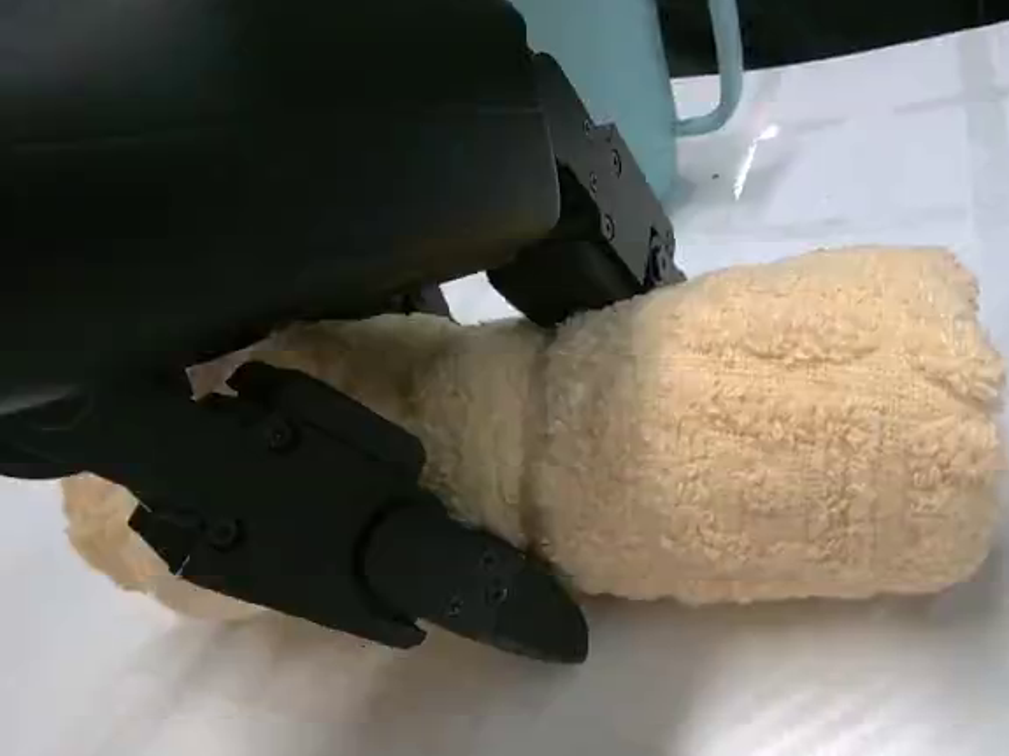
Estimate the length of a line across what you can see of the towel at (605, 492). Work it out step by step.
True size ~ 5.3 cm
Edges: (593, 312), (613, 594)
Size in the image = sqrt((613 - 593)**2 + (594 - 312)**2) = 283 px
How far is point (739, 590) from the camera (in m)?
0.123
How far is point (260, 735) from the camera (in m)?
0.148
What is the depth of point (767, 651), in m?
0.129
